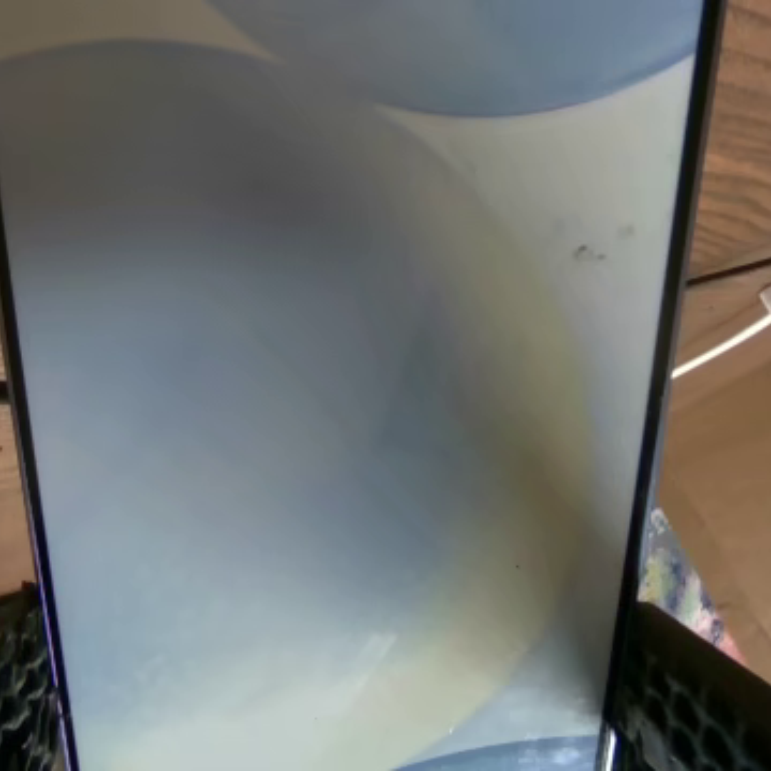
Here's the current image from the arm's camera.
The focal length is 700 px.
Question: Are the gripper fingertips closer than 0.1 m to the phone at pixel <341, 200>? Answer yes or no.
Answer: Yes

